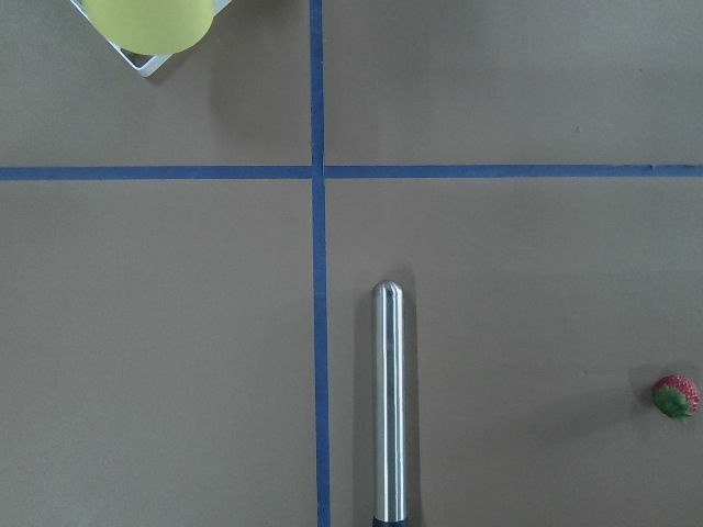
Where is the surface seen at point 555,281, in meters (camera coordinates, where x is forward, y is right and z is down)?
(0.401, 0.159, 0.012)

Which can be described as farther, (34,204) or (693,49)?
(693,49)

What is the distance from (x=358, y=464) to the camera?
389 millimetres

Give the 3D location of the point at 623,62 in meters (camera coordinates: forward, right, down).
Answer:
(0.407, 0.217, -0.164)

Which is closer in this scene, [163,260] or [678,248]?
[163,260]

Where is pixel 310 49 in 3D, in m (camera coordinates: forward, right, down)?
(0.391, -0.032, -0.166)

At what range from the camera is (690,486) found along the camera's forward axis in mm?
406

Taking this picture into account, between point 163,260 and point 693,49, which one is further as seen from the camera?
point 693,49

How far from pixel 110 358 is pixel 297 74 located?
0.26 m

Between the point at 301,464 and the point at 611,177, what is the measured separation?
0.33 meters

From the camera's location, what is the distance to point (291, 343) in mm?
388

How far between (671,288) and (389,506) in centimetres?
27.9

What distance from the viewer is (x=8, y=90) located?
1.237ft

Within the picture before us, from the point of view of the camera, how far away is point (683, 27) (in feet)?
1.35

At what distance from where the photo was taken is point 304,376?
1.273 feet

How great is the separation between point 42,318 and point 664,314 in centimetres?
47.8

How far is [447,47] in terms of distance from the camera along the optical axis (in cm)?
39.8

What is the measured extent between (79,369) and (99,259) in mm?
83

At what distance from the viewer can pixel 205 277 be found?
1.262 feet

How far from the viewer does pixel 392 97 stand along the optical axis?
39.5 cm

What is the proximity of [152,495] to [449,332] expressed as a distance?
0.836 ft
